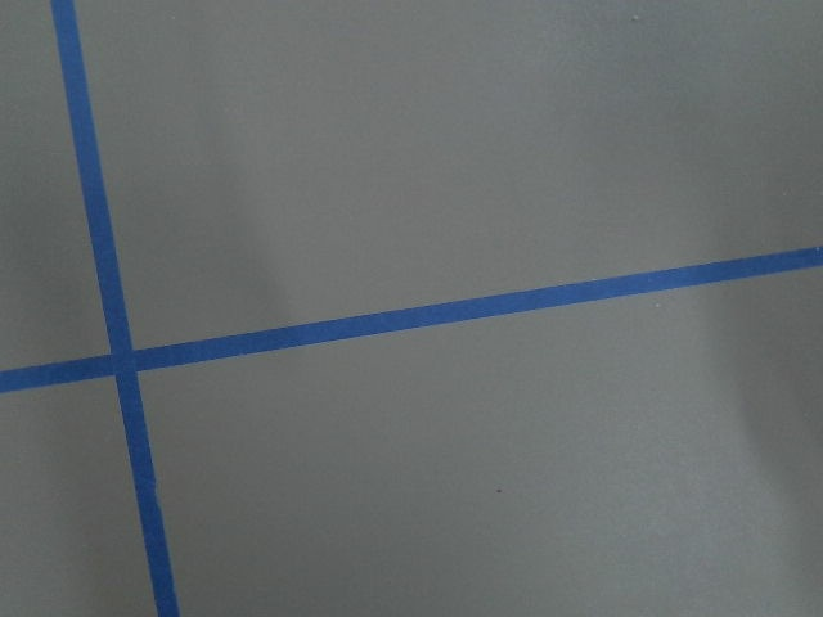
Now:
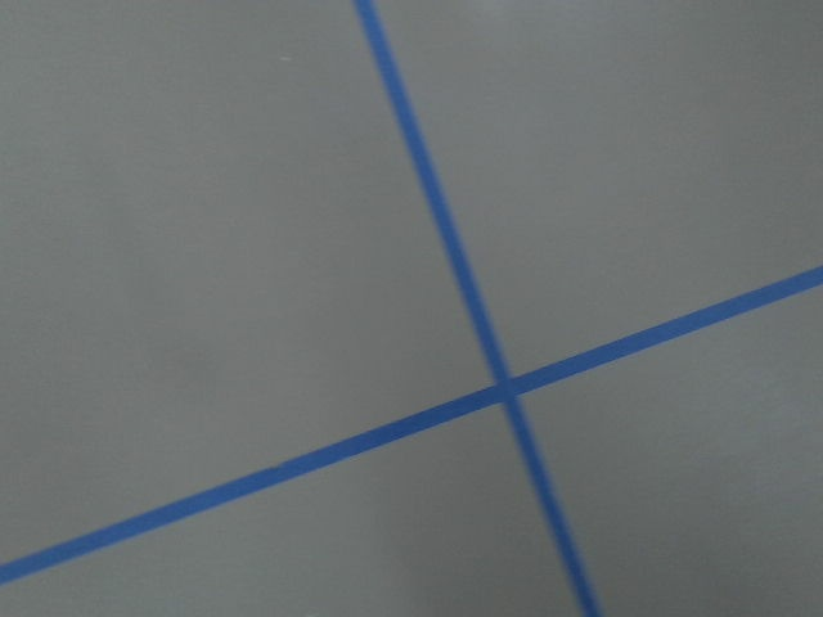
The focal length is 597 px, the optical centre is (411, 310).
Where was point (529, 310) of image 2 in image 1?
[175, 274]
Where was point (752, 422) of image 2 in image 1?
[419, 453]
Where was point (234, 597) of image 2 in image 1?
out of view
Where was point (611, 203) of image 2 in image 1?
[297, 169]
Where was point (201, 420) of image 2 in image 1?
out of view
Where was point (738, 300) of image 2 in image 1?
[428, 311]
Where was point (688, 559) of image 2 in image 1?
[314, 596]
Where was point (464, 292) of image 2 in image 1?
[100, 238]
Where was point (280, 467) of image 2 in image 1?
out of view
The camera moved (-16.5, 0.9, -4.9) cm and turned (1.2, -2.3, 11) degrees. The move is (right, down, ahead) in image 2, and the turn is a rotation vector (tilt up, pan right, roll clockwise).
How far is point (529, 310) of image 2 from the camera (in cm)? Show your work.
Same point in image 1: (175, 274)
Lens distortion: small
With the camera's turn undone = (175, 274) rotated by (-1.2, 2.3, -11) degrees = (201, 330)
Shift in x = 201 - 529 = -328 px
Pixels from centre = 201 - 411 = -210 px
Depth = (focal length * move right - pixels from centre * move ahead) / shift = (597 * (-16.5) - (-210) * (-4.9)) / (-328) = (-9850.5 - 1029) / (-328) = -10879.5 / (-328) = 33.2 cm
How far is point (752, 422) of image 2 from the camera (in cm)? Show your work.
Same point in image 1: (419, 453)
Lens distortion: small
With the camera's turn undone = (419, 453) rotated by (-1.2, 2.3, -11) degrees = (472, 460)
Shift in x = 472 - 752 = -280 px
Pixels from centre = 472 - 411 = 61 px
Depth = (focal length * move right - pixels from centre * move ahead) / shift = (597 * (-16.5) - 61 * (-4.9)) / (-280) = (-9850.5 - (-298.9)) / (-280) = -9551.6 / (-280) = 34.1 cm
